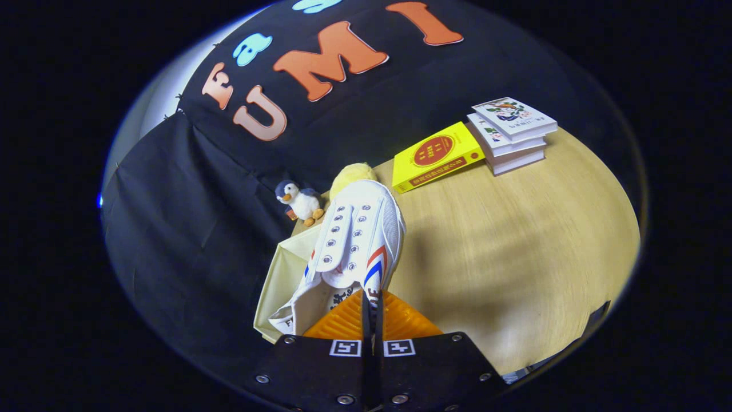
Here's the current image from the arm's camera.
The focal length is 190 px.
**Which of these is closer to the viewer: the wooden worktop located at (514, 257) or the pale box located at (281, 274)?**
I'd say the wooden worktop.

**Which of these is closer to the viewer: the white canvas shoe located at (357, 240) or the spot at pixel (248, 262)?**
I'd say the white canvas shoe located at (357, 240).

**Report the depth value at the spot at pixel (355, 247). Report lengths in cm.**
It's roughly 15.1 cm from the lens.

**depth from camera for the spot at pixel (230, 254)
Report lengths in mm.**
Estimated at 796 mm.

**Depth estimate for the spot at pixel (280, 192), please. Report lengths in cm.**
Looks like 63.9 cm.

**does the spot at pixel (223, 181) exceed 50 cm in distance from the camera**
yep

